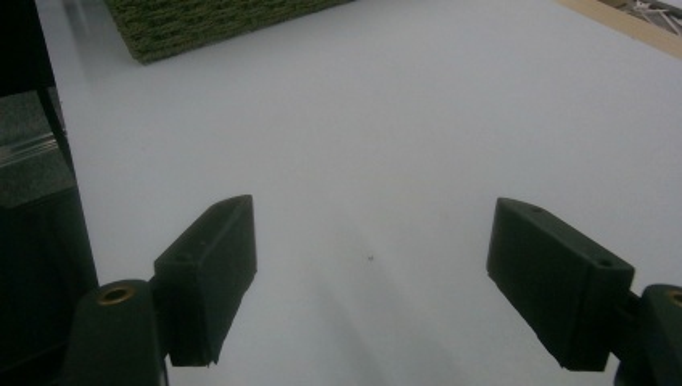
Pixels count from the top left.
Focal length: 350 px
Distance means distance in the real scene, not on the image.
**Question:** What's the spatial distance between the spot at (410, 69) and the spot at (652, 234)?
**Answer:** roughly 21.4 centimetres

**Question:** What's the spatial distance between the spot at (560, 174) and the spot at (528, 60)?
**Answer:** roughly 14.1 centimetres

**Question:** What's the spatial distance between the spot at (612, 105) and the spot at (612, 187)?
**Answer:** roughly 9.5 centimetres

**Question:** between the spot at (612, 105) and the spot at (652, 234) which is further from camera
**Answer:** the spot at (612, 105)

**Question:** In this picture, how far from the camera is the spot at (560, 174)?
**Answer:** roughly 24.4 centimetres

